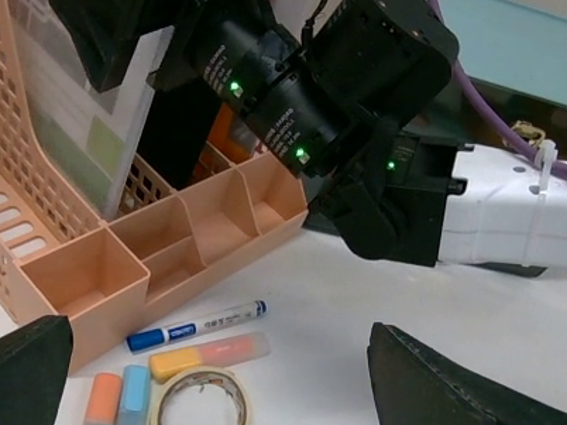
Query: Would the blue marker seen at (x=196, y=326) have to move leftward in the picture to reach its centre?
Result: No.
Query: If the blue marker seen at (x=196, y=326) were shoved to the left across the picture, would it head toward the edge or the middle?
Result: The edge.
